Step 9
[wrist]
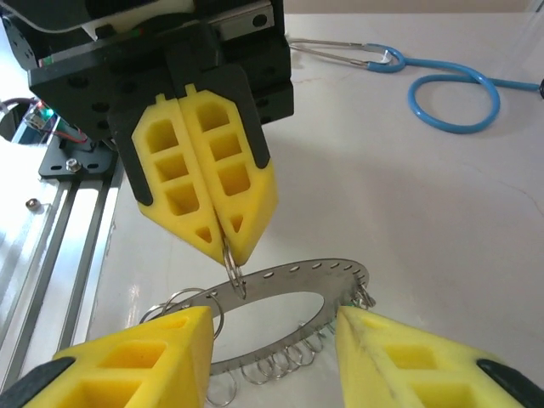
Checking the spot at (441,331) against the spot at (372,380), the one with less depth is the spot at (372,380).
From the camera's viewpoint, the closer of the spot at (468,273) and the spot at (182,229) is the spot at (182,229).
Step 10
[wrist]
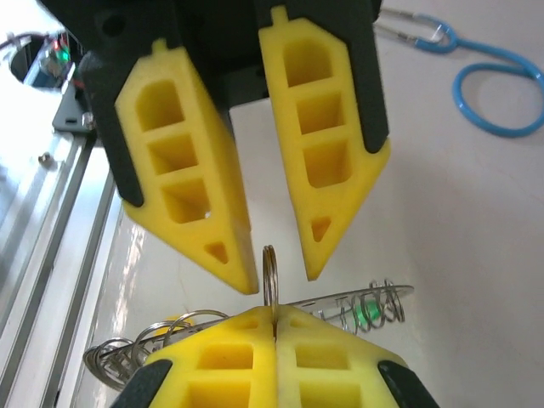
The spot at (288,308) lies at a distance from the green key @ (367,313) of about 0.194 m.
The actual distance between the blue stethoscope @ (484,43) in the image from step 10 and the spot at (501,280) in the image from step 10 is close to 0.330 m.
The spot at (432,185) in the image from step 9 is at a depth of 0.341 m.
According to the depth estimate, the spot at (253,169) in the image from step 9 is 0.120 m from the camera.
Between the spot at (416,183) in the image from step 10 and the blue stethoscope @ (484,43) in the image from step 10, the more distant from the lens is the blue stethoscope @ (484,43) in the image from step 10.
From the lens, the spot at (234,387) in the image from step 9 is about 0.226 m away.
